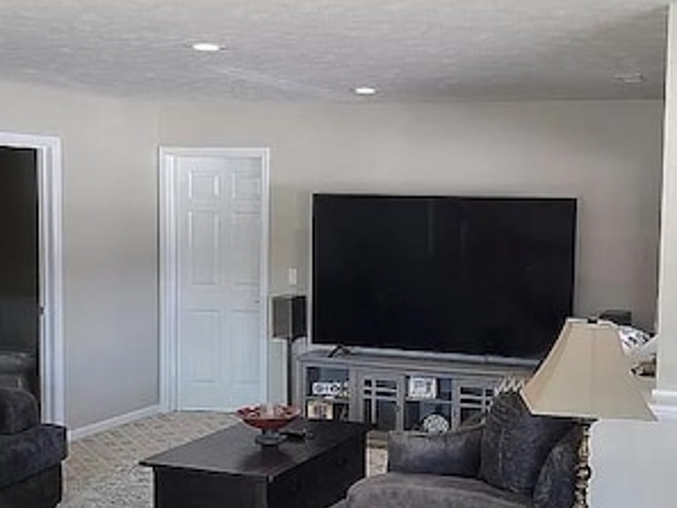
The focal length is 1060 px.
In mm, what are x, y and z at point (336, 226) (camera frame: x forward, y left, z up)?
(7393, 10, 188)

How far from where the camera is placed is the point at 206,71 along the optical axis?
575 centimetres

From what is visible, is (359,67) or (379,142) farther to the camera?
(379,142)

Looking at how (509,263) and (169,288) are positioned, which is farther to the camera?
(169,288)

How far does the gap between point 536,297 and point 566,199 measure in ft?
2.19

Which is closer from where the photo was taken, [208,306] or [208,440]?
[208,440]

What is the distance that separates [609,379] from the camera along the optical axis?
9.77ft

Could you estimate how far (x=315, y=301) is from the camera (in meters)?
7.49

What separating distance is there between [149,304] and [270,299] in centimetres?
98

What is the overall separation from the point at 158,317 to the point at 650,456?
5.19m

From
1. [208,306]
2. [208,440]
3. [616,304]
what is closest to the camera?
[208,440]

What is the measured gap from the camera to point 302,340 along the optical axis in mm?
7731

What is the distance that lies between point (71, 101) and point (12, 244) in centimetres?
174

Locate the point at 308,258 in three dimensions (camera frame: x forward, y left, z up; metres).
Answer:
(7.72, 0.21, -0.04)

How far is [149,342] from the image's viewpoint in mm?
8082

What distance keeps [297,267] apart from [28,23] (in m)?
3.77

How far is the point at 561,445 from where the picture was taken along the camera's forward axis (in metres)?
3.62

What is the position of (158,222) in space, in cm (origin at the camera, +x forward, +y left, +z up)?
(810, 134, 24)

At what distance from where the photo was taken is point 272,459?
4.83 m

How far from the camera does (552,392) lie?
118 inches

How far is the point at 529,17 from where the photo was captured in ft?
12.5

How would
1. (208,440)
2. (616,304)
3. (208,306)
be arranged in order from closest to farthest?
(208,440) < (616,304) < (208,306)

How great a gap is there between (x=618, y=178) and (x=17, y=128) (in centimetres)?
377
